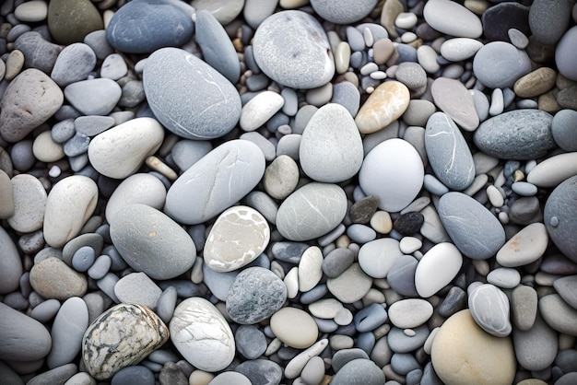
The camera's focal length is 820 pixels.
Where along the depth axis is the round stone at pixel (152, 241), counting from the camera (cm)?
49.8 centimetres
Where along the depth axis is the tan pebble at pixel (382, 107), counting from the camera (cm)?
51.8 centimetres
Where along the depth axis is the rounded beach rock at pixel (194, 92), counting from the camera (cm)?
51.2 centimetres
